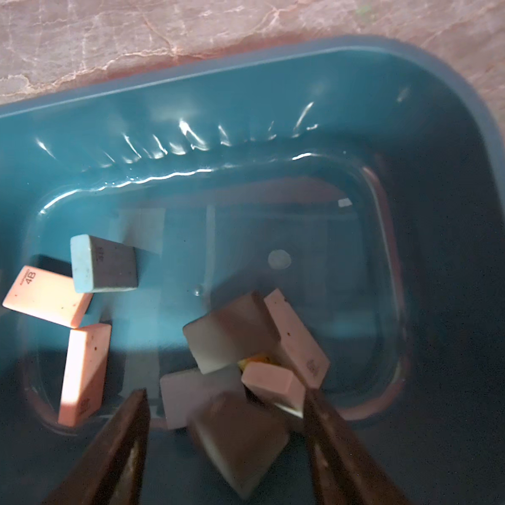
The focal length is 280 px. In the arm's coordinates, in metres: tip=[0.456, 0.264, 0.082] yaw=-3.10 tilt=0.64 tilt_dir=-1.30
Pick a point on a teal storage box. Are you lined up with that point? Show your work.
Teal storage box: pixel (307, 170)
Where the gripper would land if it went straight down: (239, 379)
Gap right in the picture ~ 0.036 m
Gap up in the picture ~ 0.102 m
Picture right, in the arm's axes = (cos(yaw), sin(yaw)) = (cos(-3.10), sin(-3.10)) = (-0.999, -0.042)
Picture up, in the arm's axes = (-sin(yaw), cos(yaw)) = (0.042, -0.999)
Move = gap right * picture right + gap up * picture up = 0.036 * (-0.999, -0.042) + 0.102 * (0.042, -0.999) = (-0.032, -0.103) m
Goal = tip + move = (0.456, 0.264) + (-0.032, -0.103) = (0.424, 0.161) m
Length of the move = sqrt((-0.032)**2 + (-0.103)**2) = 0.108 m
Lined up (within 0.02 m)? 0.108 >= 0.02, so no
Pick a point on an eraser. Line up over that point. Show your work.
Eraser: pixel (43, 295)
Where the gripper would land if it went straight down: (239, 379)
Gap right in the picture ~ -0.117 m
Gap up in the picture ~ 0.034 m
Picture right, in the arm's axes = (cos(yaw), sin(yaw)) = (cos(-3.10), sin(-3.10)) = (-0.999, -0.042)
Picture up, in the arm's axes = (-sin(yaw), cos(yaw)) = (0.042, -0.999)
Move = gap right * picture right + gap up * picture up = -0.117 * (-0.999, -0.042) + 0.034 * (0.042, -0.999) = (0.118, -0.029) m
Goal = tip + move = (0.456, 0.264) + (0.118, -0.029) = (0.574, 0.235) m
Length of the move = sqrt(0.118**2 + (-0.029)**2) = 0.122 m
Already lined up (within 0.02 m)? 0.122 >= 0.02, so no
